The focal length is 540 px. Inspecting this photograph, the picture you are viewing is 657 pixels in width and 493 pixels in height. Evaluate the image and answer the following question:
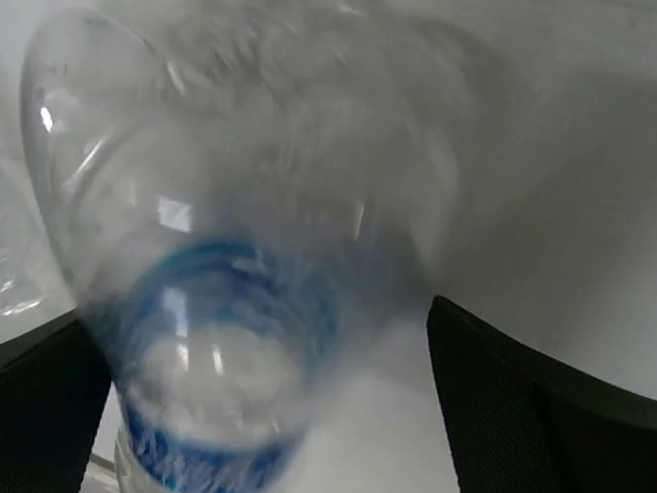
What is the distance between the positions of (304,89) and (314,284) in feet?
0.199

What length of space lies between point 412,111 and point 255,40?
37 mm

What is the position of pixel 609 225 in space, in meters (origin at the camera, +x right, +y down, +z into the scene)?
(0.061, -0.005, 0.120)

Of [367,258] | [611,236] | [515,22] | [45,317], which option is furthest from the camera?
[45,317]

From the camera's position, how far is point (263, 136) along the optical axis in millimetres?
131

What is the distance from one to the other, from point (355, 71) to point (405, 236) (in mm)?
46

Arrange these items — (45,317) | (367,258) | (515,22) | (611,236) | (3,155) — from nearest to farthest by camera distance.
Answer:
(515,22), (611,236), (367,258), (3,155), (45,317)

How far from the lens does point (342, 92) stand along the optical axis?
0.118 meters

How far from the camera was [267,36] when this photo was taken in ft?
0.372

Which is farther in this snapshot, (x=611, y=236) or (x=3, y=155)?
(x=3, y=155)

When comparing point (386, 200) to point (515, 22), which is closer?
point (515, 22)

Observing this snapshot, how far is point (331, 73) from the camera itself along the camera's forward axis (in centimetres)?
11.5

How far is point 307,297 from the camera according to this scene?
0.525 feet

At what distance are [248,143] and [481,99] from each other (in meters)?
0.056

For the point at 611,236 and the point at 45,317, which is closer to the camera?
the point at 611,236

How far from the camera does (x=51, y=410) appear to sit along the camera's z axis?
0.103 meters

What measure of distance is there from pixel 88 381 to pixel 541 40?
11.9 centimetres

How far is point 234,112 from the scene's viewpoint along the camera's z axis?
0.128 metres

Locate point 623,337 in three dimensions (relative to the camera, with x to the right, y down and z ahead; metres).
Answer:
(0.076, 0.023, 0.141)

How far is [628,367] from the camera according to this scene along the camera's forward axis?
14.8 centimetres

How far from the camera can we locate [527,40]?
9.8cm

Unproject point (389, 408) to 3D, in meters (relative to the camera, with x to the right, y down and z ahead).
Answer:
(0.023, 0.061, 0.205)

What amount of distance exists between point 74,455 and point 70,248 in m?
0.084
